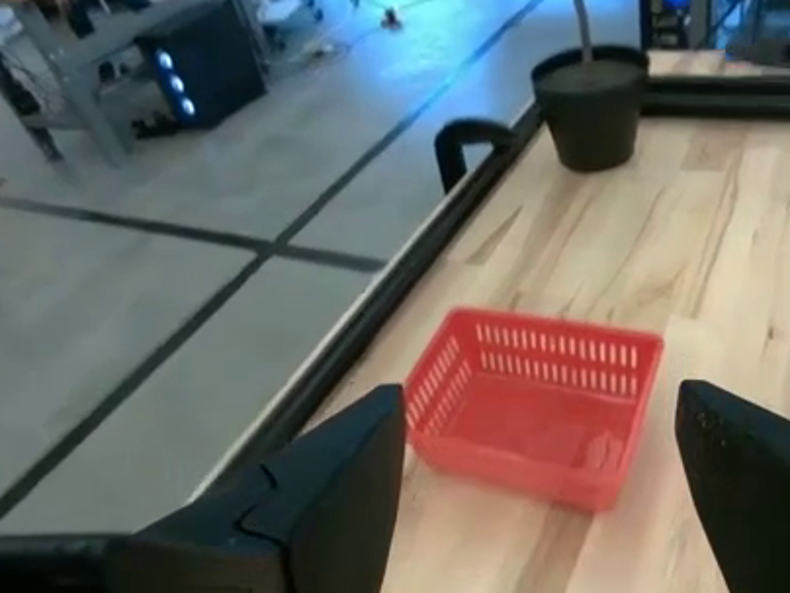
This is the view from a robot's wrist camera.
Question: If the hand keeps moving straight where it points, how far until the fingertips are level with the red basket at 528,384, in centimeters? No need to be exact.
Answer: The red basket at 528,384 is 32 cm ahead.

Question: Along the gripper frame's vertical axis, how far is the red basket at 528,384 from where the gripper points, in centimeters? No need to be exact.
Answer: Go 16 cm down.

